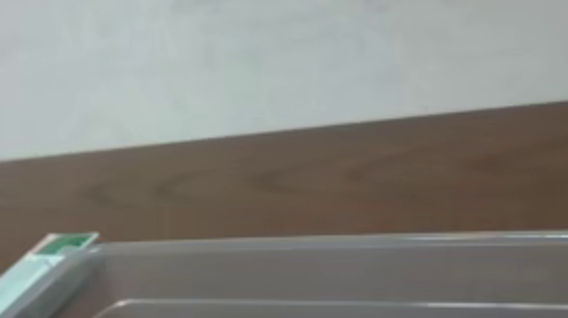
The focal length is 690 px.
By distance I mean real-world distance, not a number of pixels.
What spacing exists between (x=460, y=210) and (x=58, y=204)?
1.378ft

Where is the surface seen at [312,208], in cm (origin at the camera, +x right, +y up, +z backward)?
(2.4, -3.9, -53.6)

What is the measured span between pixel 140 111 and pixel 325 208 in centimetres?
32.2

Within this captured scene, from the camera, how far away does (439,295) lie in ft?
0.860

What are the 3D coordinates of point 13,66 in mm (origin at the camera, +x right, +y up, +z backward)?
(-302, 102, -820)

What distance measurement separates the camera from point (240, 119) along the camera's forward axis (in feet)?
2.392

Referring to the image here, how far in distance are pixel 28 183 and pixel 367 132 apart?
1.296ft

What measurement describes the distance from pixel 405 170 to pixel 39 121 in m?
0.489

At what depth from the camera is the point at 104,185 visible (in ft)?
2.354

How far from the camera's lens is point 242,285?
0.305 meters

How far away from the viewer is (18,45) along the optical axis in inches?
31.57

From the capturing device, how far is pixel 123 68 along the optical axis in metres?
0.758

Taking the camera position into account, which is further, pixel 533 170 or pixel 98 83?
pixel 98 83

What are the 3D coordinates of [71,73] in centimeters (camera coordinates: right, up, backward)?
(-23.0, 9.2, -79.0)

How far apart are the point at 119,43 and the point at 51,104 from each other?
0.457ft

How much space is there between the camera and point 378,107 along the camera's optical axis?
0.656 m

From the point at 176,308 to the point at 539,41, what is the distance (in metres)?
0.394

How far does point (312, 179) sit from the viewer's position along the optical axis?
0.583 metres

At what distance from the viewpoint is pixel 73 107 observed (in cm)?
81.4

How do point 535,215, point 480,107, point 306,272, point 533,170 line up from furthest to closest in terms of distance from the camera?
point 480,107
point 533,170
point 535,215
point 306,272

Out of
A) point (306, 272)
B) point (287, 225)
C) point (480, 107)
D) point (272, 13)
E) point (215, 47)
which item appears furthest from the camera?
point (215, 47)

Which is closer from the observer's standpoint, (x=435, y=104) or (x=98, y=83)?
(x=435, y=104)

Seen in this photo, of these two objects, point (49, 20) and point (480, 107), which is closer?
point (480, 107)
